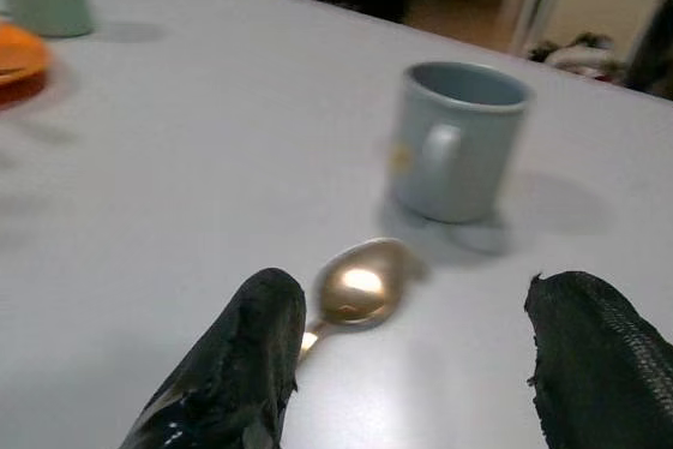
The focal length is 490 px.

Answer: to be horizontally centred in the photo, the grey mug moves left.
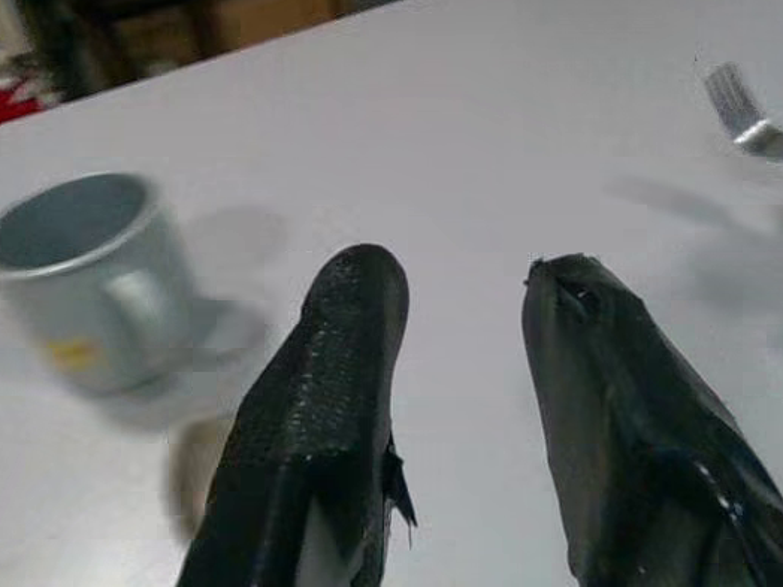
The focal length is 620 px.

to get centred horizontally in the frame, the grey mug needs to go right.
